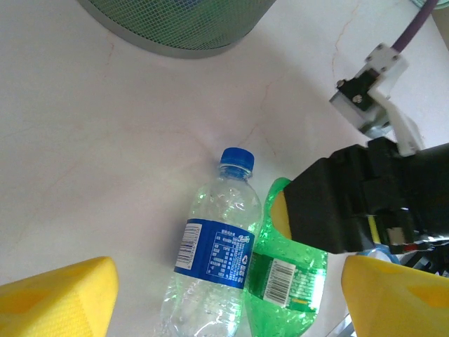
**Which side of the blue label at pixel (215, 249) needs a block so the bottle at pixel (287, 269) can't slide sideways into it, left or right, from the camera's view?**
Right

**Splitting the picture with one vertical line so the blue label at pixel (215, 249) and the bottle at pixel (287, 269) land on different sides, which side gets the blue label at pixel (215, 249): left or right?**
Left

